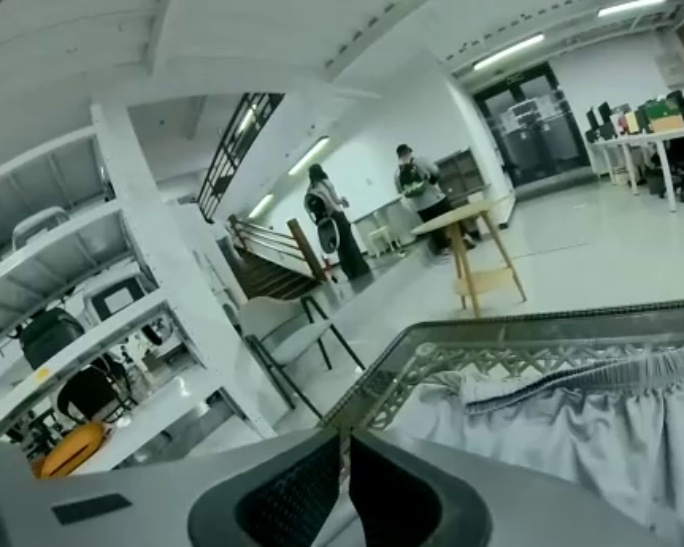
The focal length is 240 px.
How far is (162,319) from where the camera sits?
1.256m

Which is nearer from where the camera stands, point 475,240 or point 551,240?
point 551,240

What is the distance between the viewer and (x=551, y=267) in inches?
61.43

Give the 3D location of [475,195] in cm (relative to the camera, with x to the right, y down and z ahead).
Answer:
(182.9, -112.5, 307.1)

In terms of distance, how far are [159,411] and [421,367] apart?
1149 mm

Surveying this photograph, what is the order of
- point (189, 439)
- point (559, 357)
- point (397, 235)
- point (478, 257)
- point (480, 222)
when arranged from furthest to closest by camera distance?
point (397, 235) > point (480, 222) > point (478, 257) > point (189, 439) > point (559, 357)

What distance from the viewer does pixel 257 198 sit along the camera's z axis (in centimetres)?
584.1

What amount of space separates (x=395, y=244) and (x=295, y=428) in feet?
10.999

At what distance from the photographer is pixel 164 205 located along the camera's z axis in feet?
4.144

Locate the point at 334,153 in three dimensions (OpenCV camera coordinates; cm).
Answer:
(-15.3, -230.5, 443.5)

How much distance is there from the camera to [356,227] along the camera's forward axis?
4.530 metres

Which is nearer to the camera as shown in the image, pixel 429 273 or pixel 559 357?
pixel 559 357

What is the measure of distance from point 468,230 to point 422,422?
357.3 cm

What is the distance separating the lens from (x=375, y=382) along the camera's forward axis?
0.322 meters

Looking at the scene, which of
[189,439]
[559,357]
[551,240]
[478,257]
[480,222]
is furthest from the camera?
[480,222]

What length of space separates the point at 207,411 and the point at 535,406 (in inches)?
72.51

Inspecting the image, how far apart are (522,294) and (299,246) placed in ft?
11.777

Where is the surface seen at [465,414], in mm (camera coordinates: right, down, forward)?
(116, 127, 182)

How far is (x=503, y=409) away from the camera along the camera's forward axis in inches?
6.47

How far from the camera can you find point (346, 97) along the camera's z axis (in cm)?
358.1

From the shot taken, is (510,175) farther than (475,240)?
Yes

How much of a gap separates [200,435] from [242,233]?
5055 mm

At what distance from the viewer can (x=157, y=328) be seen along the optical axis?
121.3 centimetres
